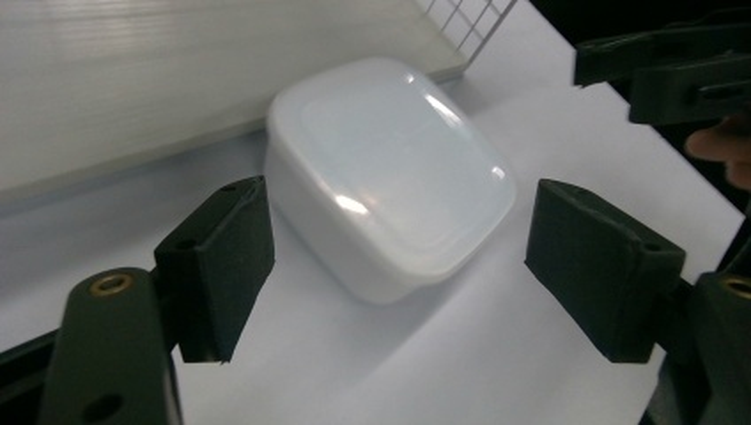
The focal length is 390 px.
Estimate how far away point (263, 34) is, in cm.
27.7
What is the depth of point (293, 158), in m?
0.177
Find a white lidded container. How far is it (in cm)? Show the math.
Location: (390, 169)
Opposite edges: (301, 82), (461, 267)
Apparent size = sqrt((461 - 301)**2 + (267 - 82)**2) = 245 px
Physical size ~ 12.2 cm
Distance = focal length * physical size / apparent size = 390 * 12.2 / 245 = 19.4 cm
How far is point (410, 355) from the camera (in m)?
0.218
